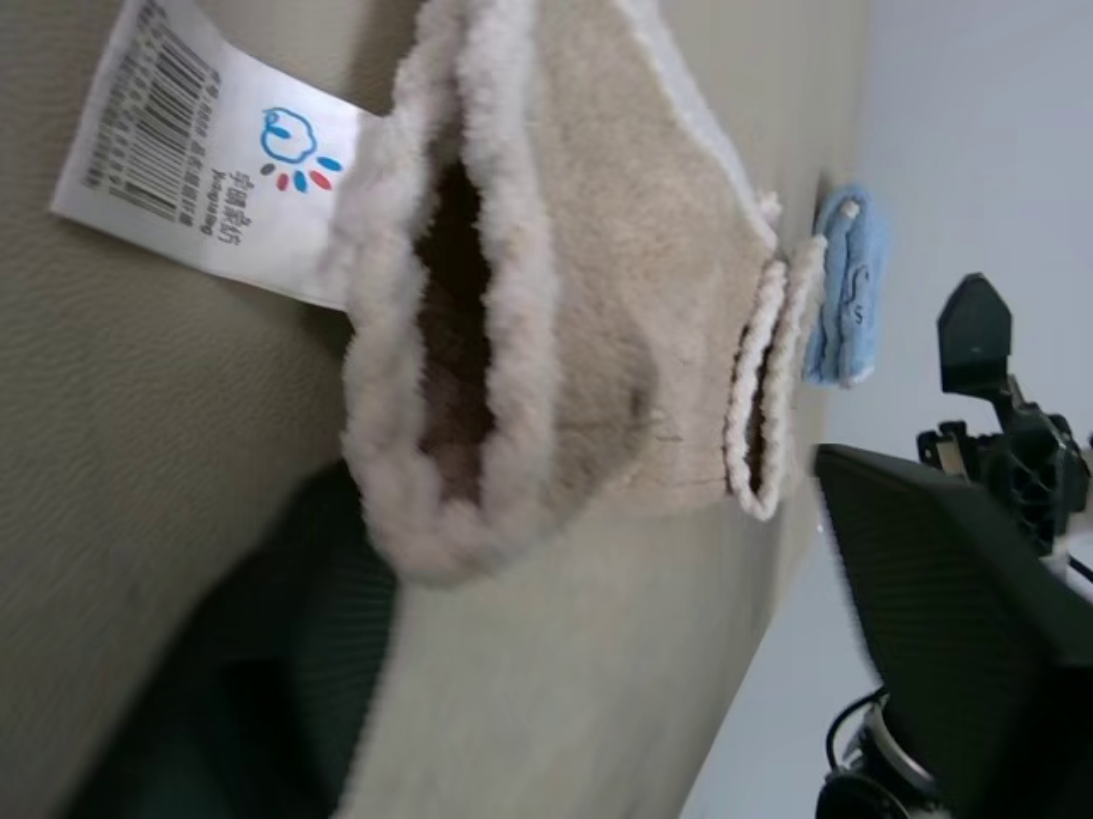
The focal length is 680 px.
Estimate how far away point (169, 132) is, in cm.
7.0
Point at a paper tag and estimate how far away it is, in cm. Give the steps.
Position in the image: (207, 154)
Edge pixels: (88, 97), (338, 185)
Apparent span = √((338 - 88)² + (185 - 97)²) = 265 px
Real span ≈ 2.8 cm
Depth = focal length · real span / apparent span = 680 · 2.8 / 265 = 7.2 cm
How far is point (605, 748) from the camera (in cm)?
20.5
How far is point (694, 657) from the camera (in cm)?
29.2
